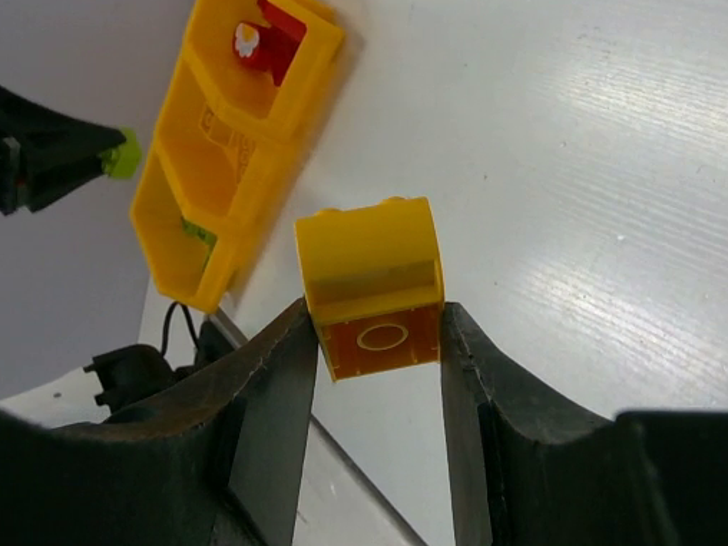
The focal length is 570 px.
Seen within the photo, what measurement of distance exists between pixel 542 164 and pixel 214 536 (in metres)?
0.330

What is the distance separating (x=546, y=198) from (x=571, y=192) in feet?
0.059

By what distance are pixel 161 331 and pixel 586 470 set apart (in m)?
0.870

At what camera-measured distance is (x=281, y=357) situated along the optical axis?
0.348 ft

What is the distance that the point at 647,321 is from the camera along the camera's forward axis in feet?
1.007

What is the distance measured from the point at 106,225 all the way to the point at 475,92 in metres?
0.606

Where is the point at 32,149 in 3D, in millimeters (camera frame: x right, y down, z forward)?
(-236, -88, 409)

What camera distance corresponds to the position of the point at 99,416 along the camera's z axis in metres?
0.537

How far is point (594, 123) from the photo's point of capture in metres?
0.326

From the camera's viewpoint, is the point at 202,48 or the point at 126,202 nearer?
the point at 202,48

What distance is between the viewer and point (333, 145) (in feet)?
1.735

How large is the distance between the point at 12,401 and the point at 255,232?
0.901 ft

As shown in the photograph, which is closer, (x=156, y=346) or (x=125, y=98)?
(x=125, y=98)

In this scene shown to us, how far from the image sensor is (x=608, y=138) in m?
0.320

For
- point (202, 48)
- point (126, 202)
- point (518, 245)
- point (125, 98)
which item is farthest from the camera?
point (126, 202)

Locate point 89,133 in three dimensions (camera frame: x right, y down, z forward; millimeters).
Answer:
(-218, -111, 453)

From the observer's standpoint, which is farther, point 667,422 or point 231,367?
point 231,367

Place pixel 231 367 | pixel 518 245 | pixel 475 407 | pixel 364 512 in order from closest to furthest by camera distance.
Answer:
pixel 475 407
pixel 231 367
pixel 518 245
pixel 364 512

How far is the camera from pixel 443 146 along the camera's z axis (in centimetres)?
42.2

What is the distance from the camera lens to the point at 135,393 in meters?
0.557

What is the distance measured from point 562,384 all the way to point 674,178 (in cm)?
14.1

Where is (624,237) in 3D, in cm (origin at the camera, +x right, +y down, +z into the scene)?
(15.0, -2.1, 31.5)

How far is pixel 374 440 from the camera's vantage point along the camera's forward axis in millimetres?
492
